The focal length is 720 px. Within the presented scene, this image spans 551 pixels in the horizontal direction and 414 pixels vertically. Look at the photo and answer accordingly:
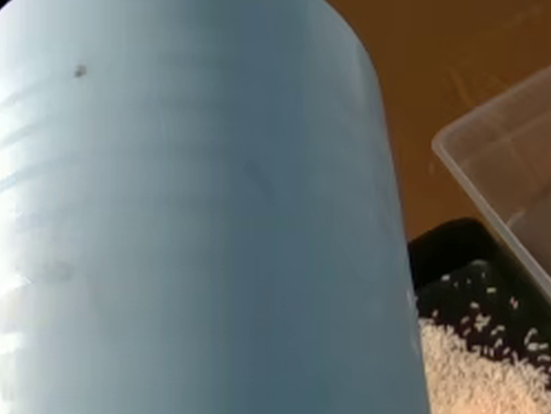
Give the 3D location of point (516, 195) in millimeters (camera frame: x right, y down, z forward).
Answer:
(197, -8, 644)

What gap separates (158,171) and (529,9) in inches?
36.60

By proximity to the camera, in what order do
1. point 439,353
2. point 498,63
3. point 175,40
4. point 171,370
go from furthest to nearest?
point 498,63, point 439,353, point 175,40, point 171,370

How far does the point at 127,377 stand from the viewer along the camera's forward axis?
0.066 m

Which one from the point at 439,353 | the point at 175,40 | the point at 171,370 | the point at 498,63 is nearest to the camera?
the point at 171,370

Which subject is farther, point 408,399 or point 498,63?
point 498,63

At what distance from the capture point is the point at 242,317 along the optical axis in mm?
72

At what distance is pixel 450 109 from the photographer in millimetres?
841

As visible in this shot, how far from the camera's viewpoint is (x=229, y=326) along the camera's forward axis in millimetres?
70

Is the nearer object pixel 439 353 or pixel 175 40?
pixel 175 40

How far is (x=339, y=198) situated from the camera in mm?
88

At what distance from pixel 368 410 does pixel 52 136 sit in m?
0.047

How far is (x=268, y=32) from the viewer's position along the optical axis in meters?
0.096

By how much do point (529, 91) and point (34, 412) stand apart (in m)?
0.595

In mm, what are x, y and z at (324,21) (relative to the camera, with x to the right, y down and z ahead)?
(6, -26, 105)

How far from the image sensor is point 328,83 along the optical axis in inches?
3.87

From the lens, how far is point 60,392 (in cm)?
6.5

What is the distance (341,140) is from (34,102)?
0.039 m

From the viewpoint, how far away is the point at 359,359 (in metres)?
0.078

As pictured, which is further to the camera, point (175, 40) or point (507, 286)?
point (507, 286)

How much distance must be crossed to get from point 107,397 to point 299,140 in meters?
0.039

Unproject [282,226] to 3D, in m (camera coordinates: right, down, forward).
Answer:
(0.000, 0.002, 0.080)
